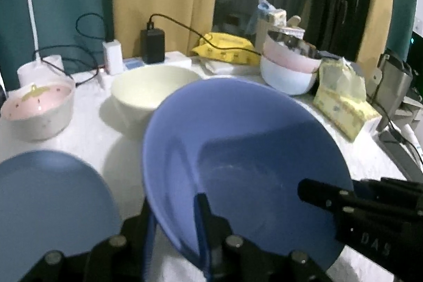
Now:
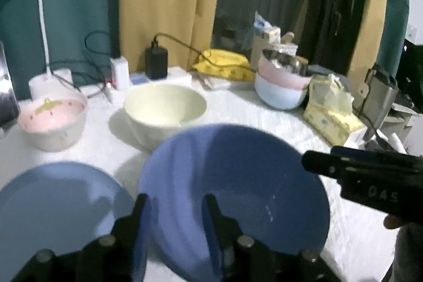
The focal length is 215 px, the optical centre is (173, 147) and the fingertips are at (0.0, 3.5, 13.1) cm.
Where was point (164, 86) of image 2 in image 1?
[160, 69]
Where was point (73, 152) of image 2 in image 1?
[59, 141]
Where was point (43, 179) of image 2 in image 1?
[21, 171]
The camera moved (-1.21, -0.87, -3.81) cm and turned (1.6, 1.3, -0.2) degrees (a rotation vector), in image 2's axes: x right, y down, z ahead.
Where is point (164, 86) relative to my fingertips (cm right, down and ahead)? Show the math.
Match in image 1: (160, 69)
Lens distortion: too large to triangulate
Depth by eye ~ 33.9 cm
Right of the camera ~ -1.6 cm
Down from the camera ~ -9.9 cm
Offset = (right, down, depth) - fingertips = (-1.6, -9.9, 33.9) - (0.0, 3.5, 13.1) = (-1.6, -13.4, 20.8) cm
Would closing now pinch that exact spot? no
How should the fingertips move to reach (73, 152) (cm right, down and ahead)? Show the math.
Match in image 1: (59, 141)
Lens distortion: too large to triangulate
Depth by eye ~ 30.5 cm
Right of the camera ~ -15.4 cm
Down from the camera ~ 0.7 cm
Offset = (right, down, depth) - fingertips = (-15.4, 0.7, 30.5) - (0.0, 3.5, 13.1) = (-15.4, -2.8, 17.4) cm
Would closing now pinch that exact spot? no
